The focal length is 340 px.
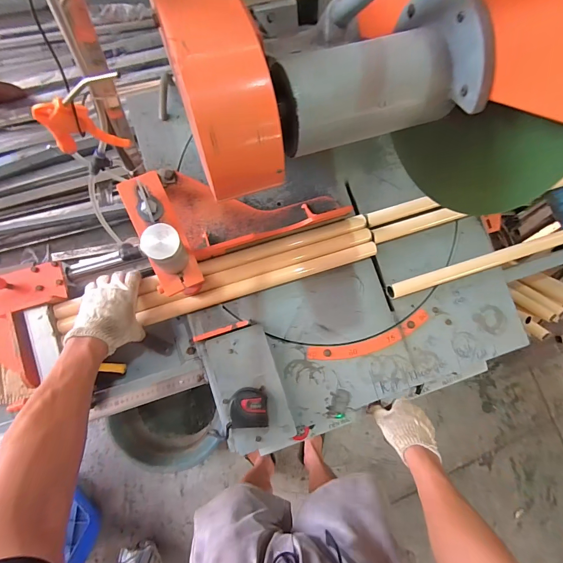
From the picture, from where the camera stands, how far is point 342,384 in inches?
25.43

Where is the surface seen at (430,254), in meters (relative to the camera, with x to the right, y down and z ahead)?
(0.296, -0.053, 0.701)

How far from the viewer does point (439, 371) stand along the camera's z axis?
2.210ft

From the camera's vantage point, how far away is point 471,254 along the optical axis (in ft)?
2.300

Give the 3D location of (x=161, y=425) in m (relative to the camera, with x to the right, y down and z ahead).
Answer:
(-0.429, 0.514, 1.188)

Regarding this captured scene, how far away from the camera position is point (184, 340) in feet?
2.176

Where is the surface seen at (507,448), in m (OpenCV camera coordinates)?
(0.873, 0.649, 1.359)

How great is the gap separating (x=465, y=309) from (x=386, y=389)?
225 mm

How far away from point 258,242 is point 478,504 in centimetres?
134.4

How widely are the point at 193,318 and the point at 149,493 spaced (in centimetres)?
93.4

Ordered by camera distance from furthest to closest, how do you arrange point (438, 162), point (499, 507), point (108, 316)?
1. point (499, 507)
2. point (108, 316)
3. point (438, 162)

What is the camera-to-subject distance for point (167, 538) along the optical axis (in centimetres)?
116.0

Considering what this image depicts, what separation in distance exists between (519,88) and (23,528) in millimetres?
519

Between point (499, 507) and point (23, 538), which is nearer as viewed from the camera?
point (23, 538)

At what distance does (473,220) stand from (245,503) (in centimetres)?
75.7

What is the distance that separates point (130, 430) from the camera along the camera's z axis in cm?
111.8

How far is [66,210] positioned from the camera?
1238mm

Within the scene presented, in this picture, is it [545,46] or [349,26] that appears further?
[349,26]

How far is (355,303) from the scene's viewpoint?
674 mm

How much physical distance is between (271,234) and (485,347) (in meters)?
0.471

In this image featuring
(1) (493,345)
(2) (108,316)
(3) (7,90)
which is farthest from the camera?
(3) (7,90)

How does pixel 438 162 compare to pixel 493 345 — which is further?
pixel 493 345

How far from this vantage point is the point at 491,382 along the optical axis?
141.1 cm
